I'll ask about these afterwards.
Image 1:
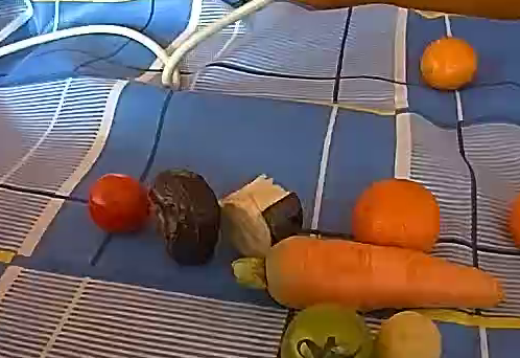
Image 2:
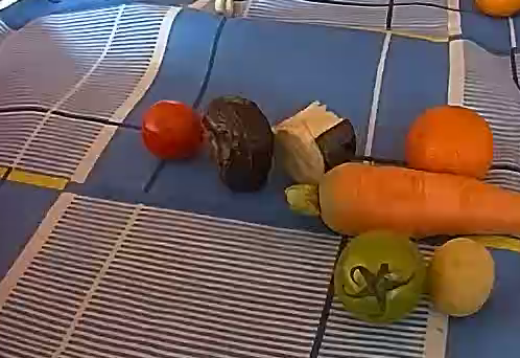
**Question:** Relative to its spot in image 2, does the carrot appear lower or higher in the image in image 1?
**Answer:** lower

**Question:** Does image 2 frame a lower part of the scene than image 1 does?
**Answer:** yes

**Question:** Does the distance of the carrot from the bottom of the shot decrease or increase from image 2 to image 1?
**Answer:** decrease

